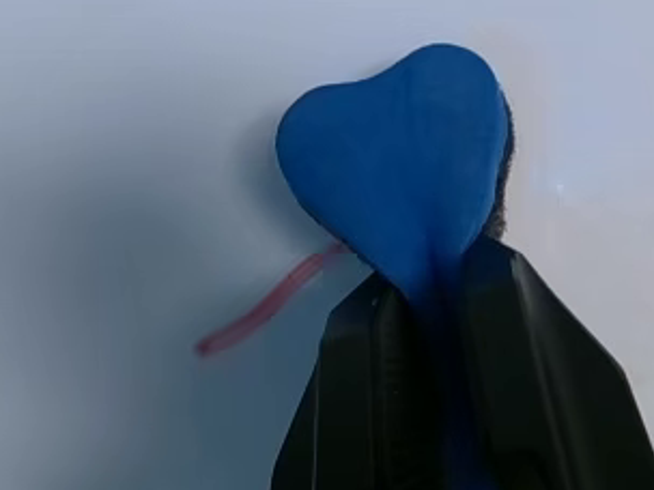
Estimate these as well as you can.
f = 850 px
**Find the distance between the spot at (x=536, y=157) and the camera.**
0.151 m

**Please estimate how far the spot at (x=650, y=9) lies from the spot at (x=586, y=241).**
0.043 m

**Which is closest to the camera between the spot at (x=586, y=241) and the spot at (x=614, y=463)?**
the spot at (x=614, y=463)

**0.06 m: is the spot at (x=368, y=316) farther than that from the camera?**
yes

